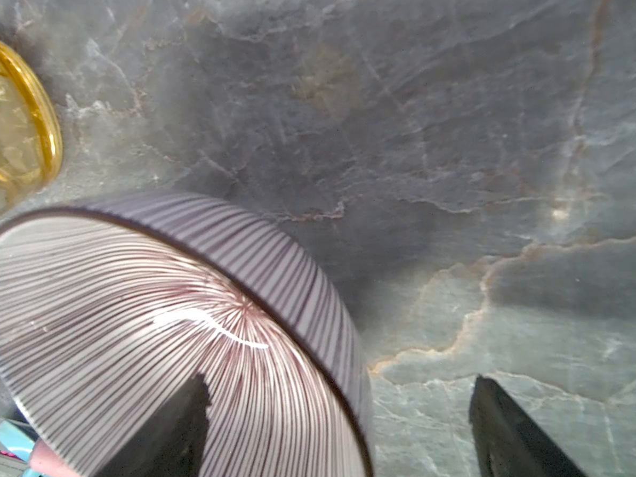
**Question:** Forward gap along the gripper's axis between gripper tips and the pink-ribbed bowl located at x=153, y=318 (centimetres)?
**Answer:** Around 3.7 centimetres

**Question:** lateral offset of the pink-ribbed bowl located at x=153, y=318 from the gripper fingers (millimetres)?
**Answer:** Left 67 millimetres

